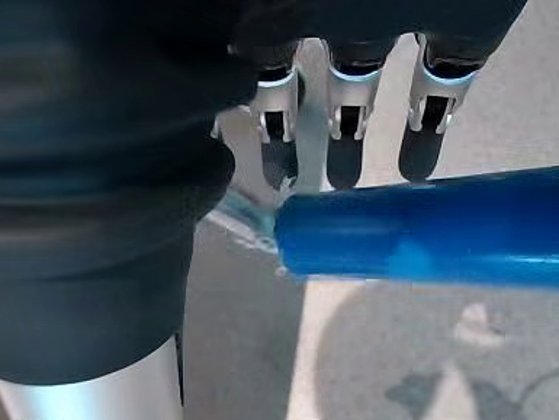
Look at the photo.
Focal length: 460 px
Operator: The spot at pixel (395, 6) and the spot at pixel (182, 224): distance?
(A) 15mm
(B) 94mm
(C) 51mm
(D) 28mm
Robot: C
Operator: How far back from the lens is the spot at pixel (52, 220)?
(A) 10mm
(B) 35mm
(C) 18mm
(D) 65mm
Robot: D
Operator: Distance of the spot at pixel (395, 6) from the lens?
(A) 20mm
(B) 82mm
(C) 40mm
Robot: B
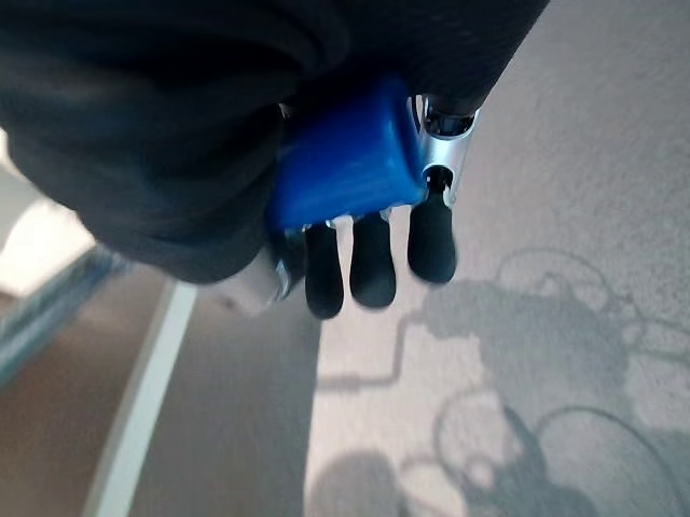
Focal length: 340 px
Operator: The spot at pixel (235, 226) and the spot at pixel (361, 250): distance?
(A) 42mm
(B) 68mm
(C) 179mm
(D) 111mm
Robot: B
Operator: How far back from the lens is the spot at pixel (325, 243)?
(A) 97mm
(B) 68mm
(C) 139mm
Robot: C
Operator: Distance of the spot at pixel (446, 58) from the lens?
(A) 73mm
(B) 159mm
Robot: A
